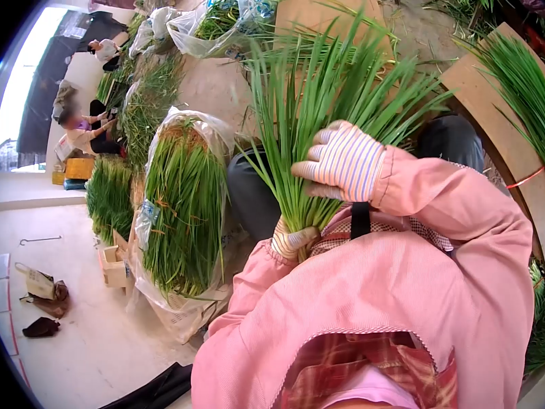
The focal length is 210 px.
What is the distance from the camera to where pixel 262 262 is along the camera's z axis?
36.6 cm

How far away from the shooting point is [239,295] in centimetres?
36.9

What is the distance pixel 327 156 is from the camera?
23.5 cm

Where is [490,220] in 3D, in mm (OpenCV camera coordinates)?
(259, 18, 144)

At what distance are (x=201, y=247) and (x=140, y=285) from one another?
1.020 ft

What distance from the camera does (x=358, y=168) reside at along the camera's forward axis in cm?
21.8

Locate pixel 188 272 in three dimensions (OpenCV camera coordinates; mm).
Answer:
(-282, 220, 624)

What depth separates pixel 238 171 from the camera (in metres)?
0.480

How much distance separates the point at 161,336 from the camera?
1081mm

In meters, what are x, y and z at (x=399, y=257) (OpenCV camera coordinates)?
(0.139, 0.060, 0.196)

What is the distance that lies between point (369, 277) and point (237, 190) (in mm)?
373

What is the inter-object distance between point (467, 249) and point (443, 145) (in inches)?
8.81

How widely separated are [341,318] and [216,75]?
1486 millimetres

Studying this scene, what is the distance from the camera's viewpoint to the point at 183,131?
0.561 metres

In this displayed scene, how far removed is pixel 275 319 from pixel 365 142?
0.228 m

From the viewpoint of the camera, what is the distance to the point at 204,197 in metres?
0.572

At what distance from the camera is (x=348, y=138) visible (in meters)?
0.228
